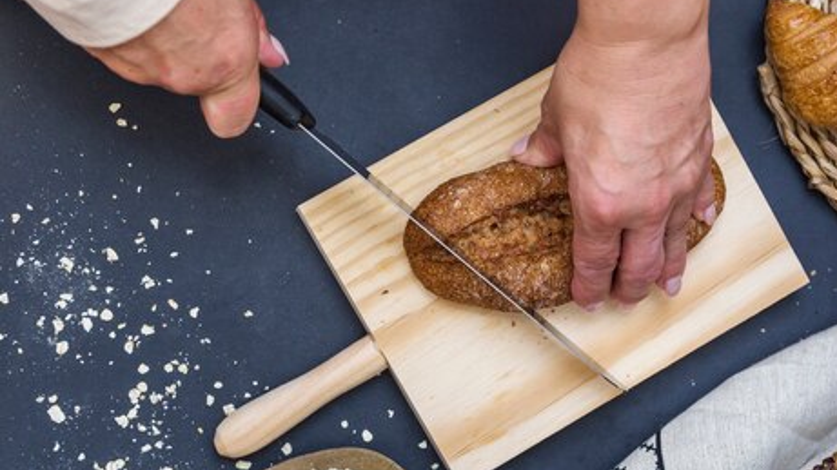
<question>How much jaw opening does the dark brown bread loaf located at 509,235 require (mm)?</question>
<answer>85 mm</answer>
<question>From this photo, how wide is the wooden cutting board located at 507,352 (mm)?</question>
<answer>226 mm</answer>
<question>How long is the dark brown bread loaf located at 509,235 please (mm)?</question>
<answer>193 mm</answer>
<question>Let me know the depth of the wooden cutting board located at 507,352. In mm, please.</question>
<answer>1159 mm</answer>
